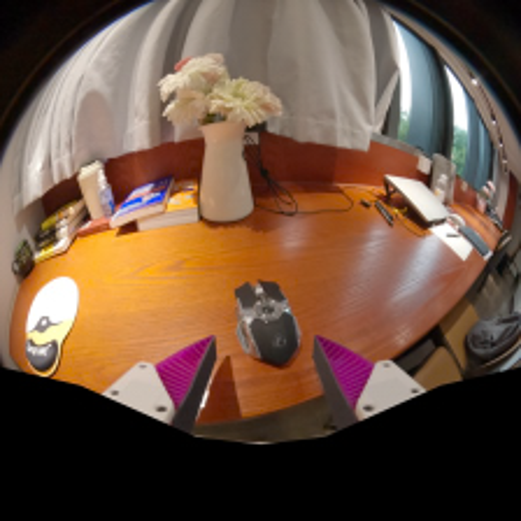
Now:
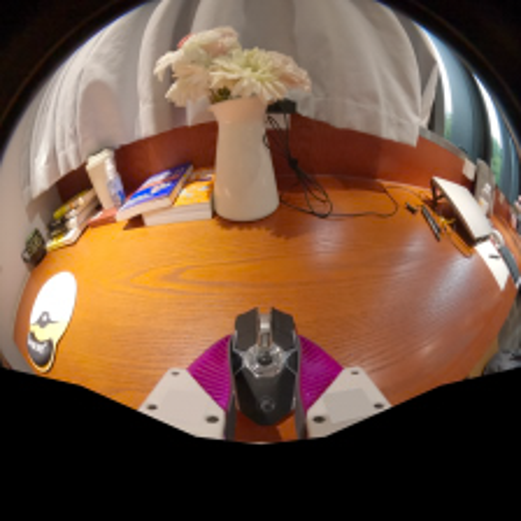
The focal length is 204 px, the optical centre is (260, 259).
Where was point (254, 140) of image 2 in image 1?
[235, 155]
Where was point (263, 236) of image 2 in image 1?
[245, 232]
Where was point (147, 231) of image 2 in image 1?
[142, 235]
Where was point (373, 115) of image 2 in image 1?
[330, 128]
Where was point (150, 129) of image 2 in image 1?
[145, 143]
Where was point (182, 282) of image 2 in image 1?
[185, 270]
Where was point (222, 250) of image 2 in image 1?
[213, 244]
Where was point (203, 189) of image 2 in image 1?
[188, 197]
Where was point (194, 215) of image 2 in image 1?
[183, 219]
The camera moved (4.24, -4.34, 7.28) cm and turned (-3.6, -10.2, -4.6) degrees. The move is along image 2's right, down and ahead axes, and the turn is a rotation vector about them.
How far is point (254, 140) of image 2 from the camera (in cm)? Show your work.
Same point in image 1: (235, 155)
Lens distortion: too large to triangulate
Estimated depth ≈ 29.3 cm
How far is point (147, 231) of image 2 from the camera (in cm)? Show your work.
Same point in image 1: (142, 235)
Lens distortion: too large to triangulate
Estimated depth ≈ 37.2 cm
